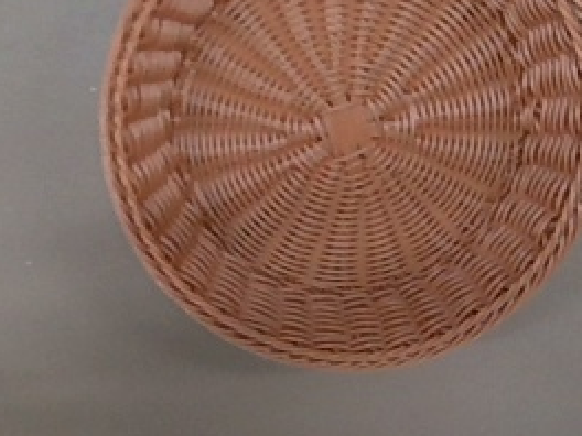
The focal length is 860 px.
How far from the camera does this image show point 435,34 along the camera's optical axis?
53.2cm

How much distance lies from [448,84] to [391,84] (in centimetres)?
3.5

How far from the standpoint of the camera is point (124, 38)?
0.49 meters

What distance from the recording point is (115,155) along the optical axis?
50.3 cm

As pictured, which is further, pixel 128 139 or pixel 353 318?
pixel 353 318

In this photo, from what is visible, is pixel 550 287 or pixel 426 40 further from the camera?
pixel 550 287

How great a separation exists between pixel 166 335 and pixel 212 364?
0.126ft

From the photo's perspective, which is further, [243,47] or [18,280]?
[18,280]

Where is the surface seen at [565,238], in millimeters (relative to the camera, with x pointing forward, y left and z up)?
(517, -164, -13)

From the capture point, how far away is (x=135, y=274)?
22.77 inches

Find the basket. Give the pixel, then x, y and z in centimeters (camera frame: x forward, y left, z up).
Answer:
[358,111], at (54.4, -4.2, 6.5)

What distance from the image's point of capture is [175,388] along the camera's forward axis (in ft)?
1.96

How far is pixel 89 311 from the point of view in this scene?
585mm

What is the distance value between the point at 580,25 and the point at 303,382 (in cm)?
29.0

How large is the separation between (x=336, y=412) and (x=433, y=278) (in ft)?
0.41

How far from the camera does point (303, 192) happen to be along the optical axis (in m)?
0.56

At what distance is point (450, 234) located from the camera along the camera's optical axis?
561 millimetres

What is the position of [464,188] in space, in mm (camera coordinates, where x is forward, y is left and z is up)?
(555, -111, 18)
